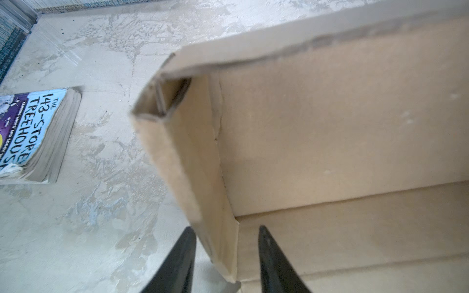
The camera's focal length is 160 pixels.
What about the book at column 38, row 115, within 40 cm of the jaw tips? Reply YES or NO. YES
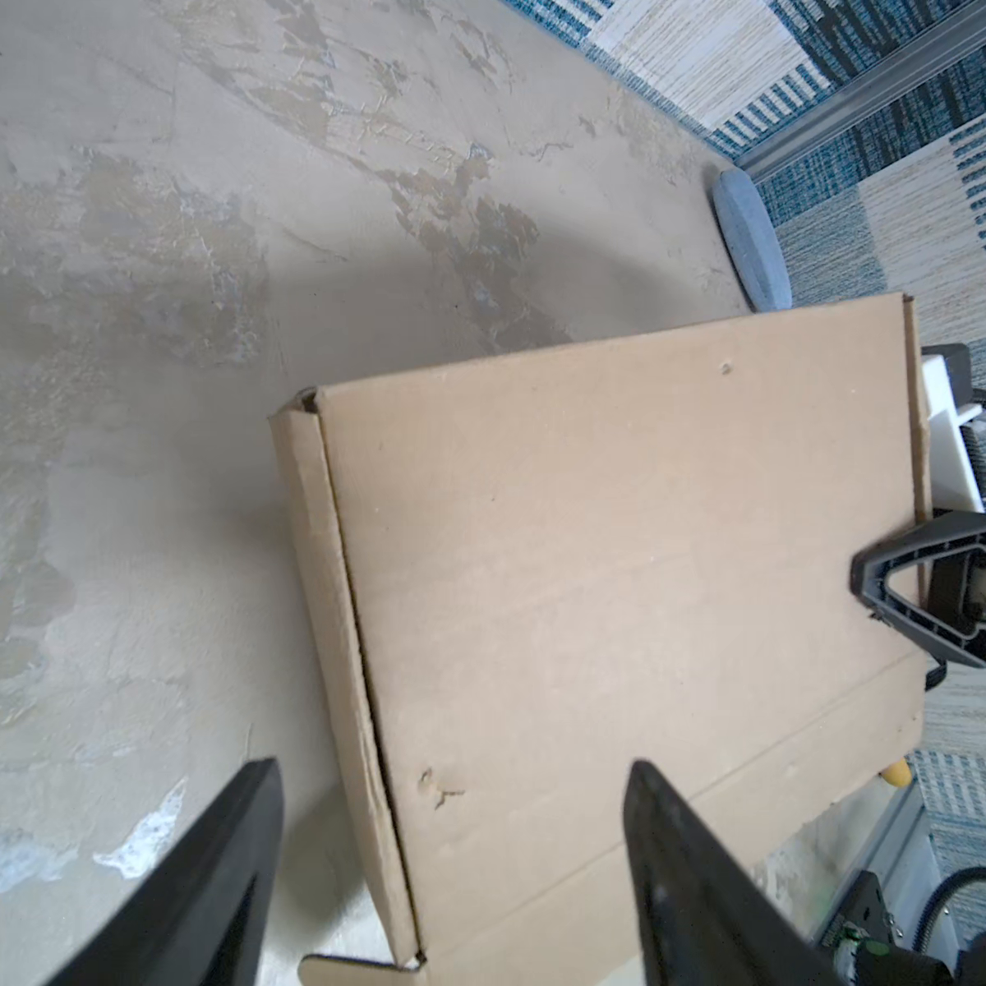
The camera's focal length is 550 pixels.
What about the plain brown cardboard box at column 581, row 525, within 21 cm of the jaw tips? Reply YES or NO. YES
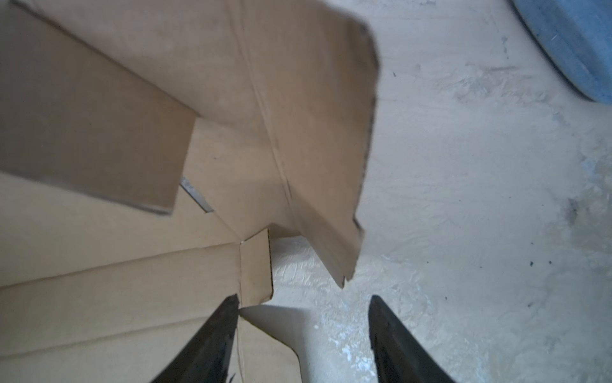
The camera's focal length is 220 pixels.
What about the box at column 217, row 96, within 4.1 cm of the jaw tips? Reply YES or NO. NO
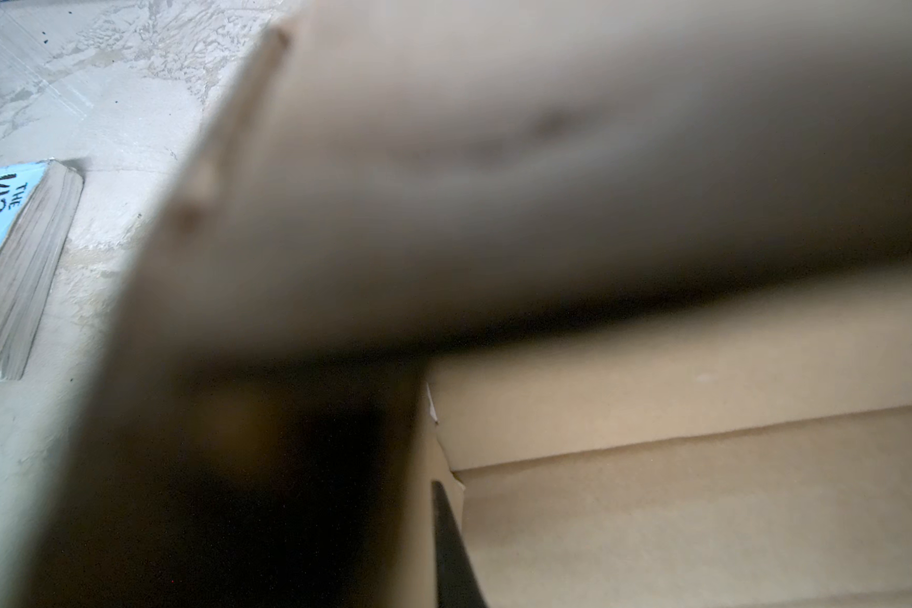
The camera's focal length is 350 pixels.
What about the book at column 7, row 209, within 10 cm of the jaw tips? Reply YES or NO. NO
